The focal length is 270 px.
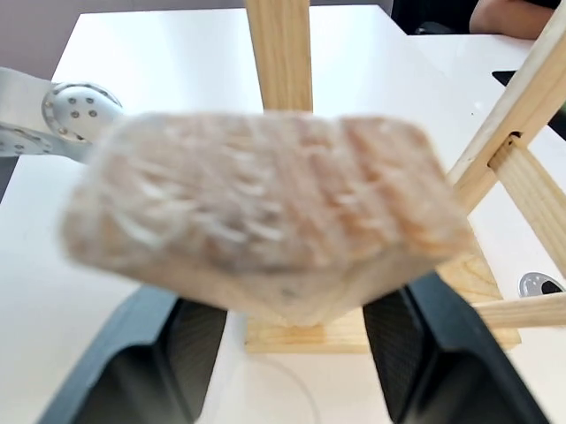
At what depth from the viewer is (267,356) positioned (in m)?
0.22

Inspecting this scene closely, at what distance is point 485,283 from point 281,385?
191mm

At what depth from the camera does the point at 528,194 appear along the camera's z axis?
0.14 meters

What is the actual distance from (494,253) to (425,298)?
0.851ft

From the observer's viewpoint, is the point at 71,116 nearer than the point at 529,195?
No

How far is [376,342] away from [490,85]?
506 mm

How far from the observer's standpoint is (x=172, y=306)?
62mm

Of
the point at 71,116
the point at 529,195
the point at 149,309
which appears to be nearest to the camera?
the point at 149,309

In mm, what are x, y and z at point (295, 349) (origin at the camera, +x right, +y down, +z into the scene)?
(7, 101, 217)

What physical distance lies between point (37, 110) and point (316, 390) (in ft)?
1.00

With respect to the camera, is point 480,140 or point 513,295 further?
point 513,295

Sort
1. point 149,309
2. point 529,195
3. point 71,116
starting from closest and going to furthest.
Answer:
point 149,309 < point 529,195 < point 71,116

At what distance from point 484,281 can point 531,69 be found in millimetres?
169

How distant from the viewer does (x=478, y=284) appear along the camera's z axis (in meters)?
0.23

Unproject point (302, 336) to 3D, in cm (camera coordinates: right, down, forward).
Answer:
(1.3, 9.2, 22.1)

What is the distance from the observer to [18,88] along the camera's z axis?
0.669 ft

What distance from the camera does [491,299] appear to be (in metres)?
0.22

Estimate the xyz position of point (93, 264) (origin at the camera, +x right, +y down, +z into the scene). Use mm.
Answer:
(-38, 8, 53)

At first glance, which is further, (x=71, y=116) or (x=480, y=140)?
(x=71, y=116)

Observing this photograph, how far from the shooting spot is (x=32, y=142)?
0.22 metres

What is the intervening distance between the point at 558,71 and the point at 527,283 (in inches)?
7.72

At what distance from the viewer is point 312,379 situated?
0.21m

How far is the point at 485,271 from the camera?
9.56 inches
